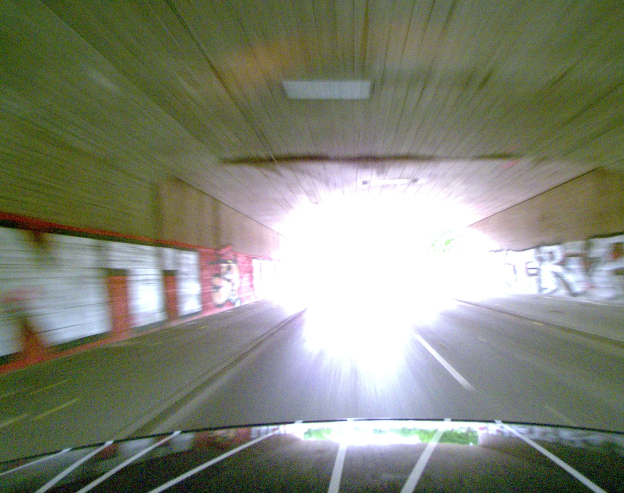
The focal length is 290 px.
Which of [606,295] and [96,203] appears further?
[606,295]

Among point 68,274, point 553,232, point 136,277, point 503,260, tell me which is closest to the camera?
point 68,274

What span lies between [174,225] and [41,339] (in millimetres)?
4754

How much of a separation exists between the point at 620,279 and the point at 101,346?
47.4 feet

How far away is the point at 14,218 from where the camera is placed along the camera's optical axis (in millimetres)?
5590

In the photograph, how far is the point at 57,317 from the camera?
6.00 meters

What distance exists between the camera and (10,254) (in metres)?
5.45

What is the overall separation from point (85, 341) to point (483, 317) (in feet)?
35.0

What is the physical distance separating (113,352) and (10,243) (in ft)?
9.01

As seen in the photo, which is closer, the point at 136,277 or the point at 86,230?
the point at 86,230

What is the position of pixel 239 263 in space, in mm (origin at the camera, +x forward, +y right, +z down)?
(14587, -3339, 899)

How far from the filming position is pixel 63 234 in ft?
20.8

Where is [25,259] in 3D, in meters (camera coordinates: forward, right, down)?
(5.65, -4.79, 0.27)

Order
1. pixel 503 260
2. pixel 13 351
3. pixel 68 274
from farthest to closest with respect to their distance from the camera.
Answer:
1. pixel 503 260
2. pixel 68 274
3. pixel 13 351

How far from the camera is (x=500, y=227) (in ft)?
50.3

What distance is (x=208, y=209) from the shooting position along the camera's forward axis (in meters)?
12.0

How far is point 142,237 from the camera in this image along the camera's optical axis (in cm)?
842

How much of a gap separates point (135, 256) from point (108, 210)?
1.26 m

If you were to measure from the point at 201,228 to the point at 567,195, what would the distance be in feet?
46.1

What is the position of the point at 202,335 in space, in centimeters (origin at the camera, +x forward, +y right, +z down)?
(819, -292, 248)

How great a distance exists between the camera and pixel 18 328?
5.37 metres

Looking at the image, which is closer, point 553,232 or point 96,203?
point 96,203

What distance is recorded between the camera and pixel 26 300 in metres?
5.55
